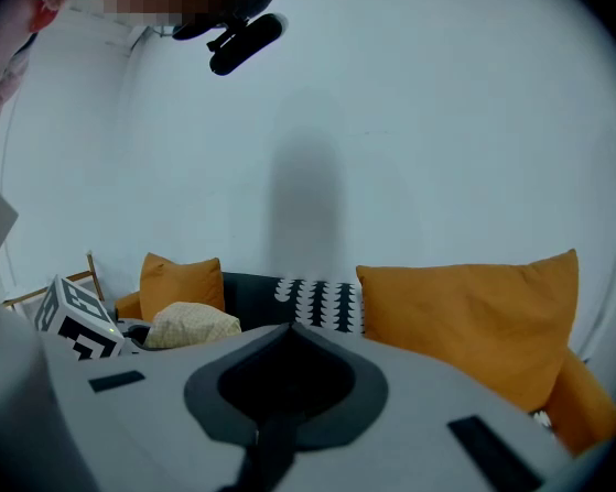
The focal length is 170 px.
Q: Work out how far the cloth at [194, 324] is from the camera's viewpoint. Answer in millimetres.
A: Looks like 191 mm.
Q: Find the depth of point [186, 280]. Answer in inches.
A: Roughly 14.3 in.
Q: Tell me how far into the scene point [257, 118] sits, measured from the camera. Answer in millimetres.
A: The camera is 398 mm from point [257, 118].
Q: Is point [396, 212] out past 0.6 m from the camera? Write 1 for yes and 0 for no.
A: 0
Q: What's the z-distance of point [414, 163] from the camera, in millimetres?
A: Maybe 315 mm.
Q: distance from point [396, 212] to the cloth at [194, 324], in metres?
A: ~0.430 m
